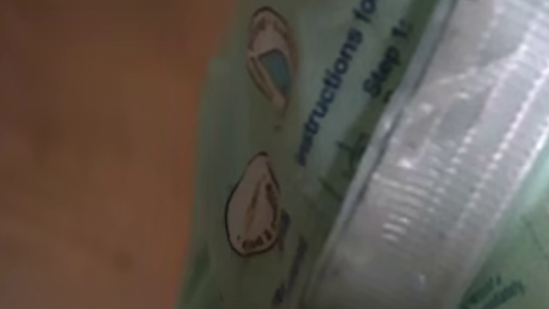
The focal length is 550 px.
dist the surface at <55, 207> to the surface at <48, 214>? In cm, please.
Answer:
0.6 centimetres
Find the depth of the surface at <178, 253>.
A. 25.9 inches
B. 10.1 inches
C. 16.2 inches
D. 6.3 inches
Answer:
C
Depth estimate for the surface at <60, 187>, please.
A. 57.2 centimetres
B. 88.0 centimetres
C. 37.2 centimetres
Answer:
C
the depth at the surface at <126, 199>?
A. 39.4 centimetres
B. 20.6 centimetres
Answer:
A
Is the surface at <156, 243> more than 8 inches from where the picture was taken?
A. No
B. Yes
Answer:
B
